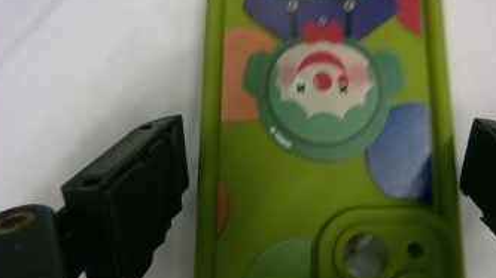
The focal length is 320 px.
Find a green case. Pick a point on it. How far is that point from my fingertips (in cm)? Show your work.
Where the fingertips would meet: pixel (322, 143), depth ≈ 11.4 cm
Green case: pixel (328, 222), depth ≈ 9.3 cm
Ahead = object depth − fingertip depth = 9.3 − 11.4 = -2.1 cm
Right of the fingertips ≈ 0.0 cm
Down from the fingertips ≈ 2.1 cm
Straight-line distance = √(ahead² + right² + down²) = √((-2.1)² + 0.0² + 2.1²) = 3.0 cm
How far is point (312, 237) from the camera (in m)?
0.09
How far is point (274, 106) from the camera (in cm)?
9.9
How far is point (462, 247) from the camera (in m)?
0.09
